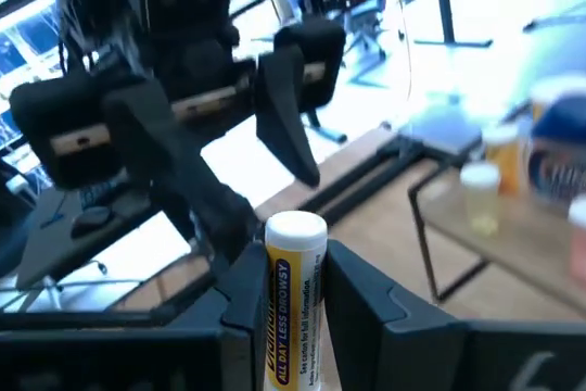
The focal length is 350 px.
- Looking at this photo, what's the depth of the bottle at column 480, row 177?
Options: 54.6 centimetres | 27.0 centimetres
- 27.0 centimetres
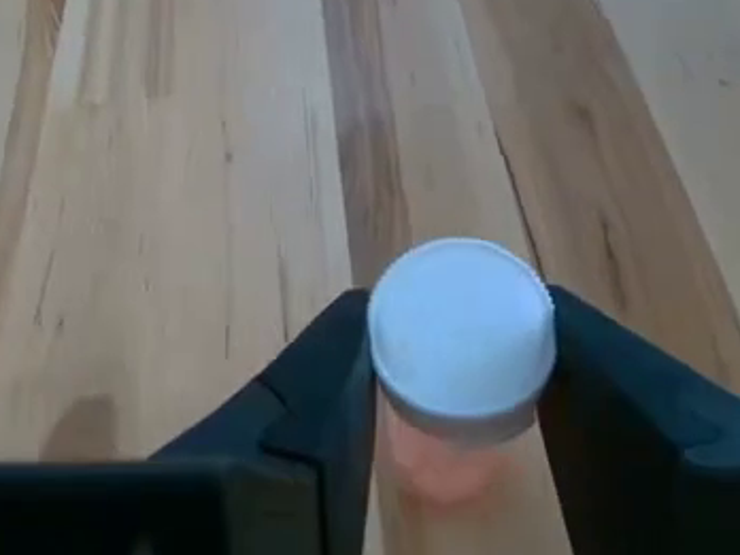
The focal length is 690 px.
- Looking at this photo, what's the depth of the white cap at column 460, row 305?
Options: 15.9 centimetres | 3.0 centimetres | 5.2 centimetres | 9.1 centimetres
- 9.1 centimetres
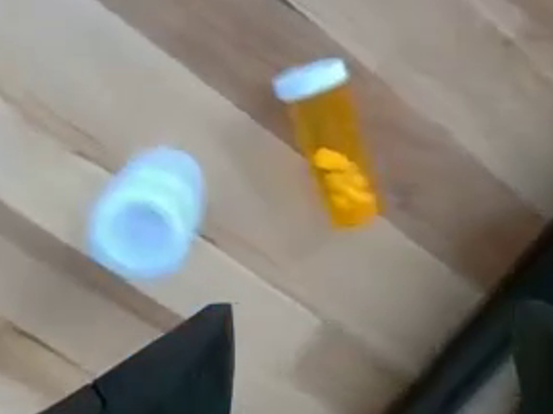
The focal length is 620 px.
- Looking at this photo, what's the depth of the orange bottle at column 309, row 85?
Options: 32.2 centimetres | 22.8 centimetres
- 22.8 centimetres
